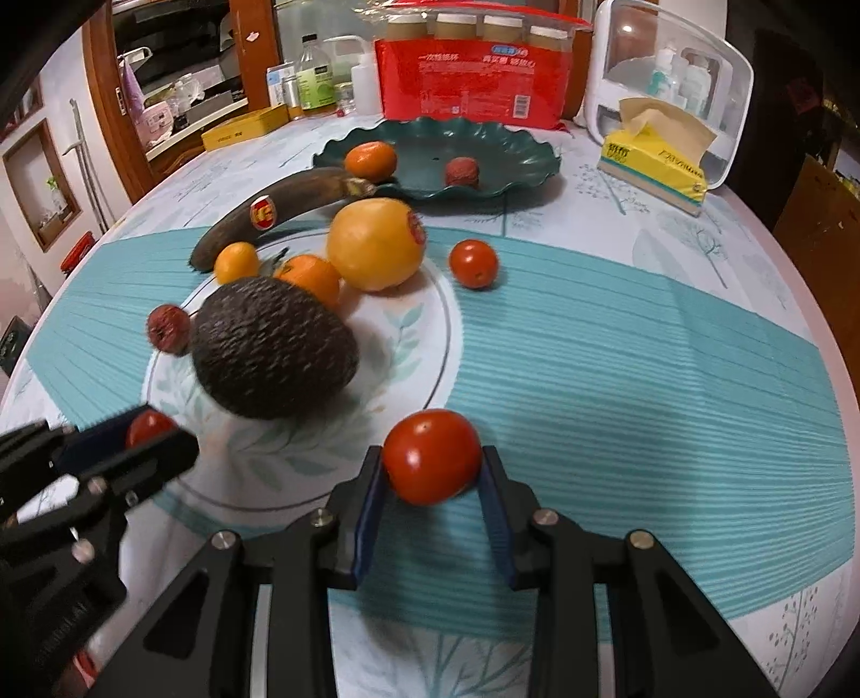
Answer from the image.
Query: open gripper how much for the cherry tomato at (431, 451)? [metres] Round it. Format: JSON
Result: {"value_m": 0.03}
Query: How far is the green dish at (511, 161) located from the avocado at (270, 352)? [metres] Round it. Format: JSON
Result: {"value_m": 0.31}
